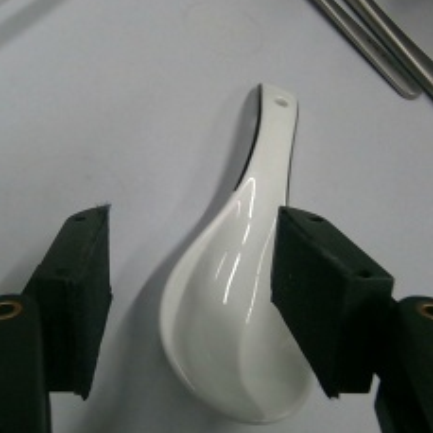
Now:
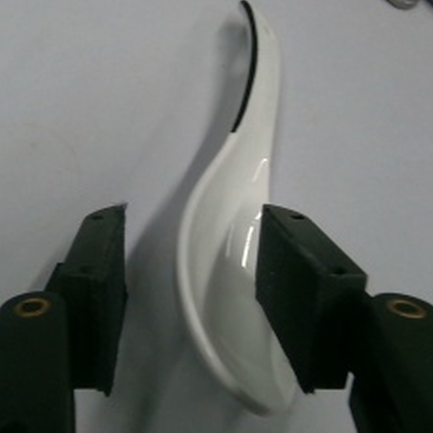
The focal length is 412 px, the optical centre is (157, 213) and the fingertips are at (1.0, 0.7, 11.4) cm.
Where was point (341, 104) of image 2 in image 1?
[354, 174]
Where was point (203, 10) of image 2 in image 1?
[234, 86]
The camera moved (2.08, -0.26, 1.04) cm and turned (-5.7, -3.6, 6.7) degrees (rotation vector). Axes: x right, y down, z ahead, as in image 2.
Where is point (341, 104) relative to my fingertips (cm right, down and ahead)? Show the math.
Match in image 1: (354, 174)
Lens distortion: small
Without the rotation = (354, 174) rotated by (5.7, 3.6, -6.7) degrees = (382, 105)
Shift in x = 382 − 341 = 41 px
Pixels from centre = 382 − 157 = 225 px
Depth = (focal length × move right − pixels from centre × move ahead) ÷ shift = (412 × 2.08 − 225 × 1.04) ÷ 41 = (856.96 − 234) ÷ 41 = 622.96 ÷ 41 = 15.2 cm
Right of the camera = (x − centre x) × depth ÷ focal length = (341 − 157) × 15.2 ÷ 412 = 6.8 cm
Down from the camera = (y − centre y) × depth ÷ focal length = (104 − 213) × 15.2 ÷ 412 = -4.0 cm
Offset = (right, down, depth) − fingertips = (6.8, -4.0, 15.2) − (1.0, 0.7, 11.4) = (5.8, -4.7, 3.8) cm
If I closed now, would that point be between the fingertips? no
